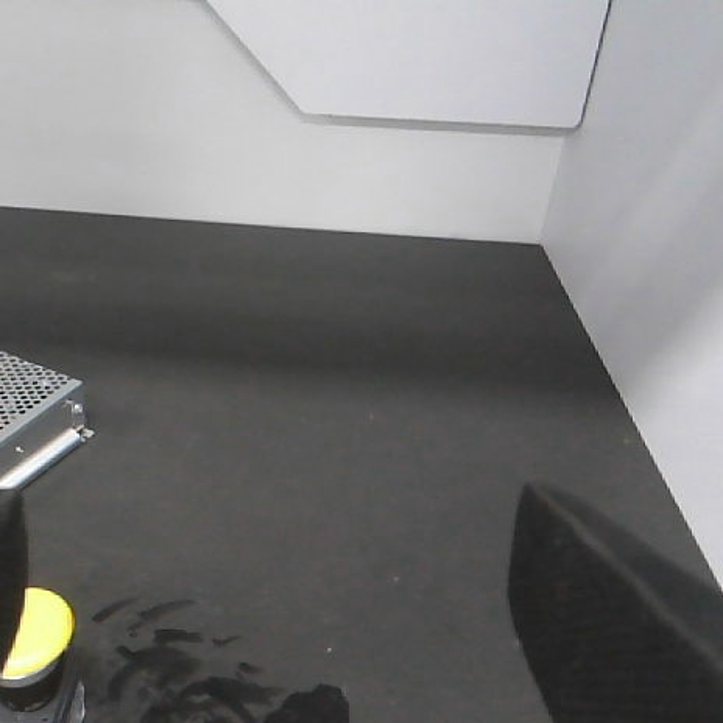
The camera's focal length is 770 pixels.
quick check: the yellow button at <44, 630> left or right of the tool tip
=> left
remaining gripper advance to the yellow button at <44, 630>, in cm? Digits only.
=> 13.6
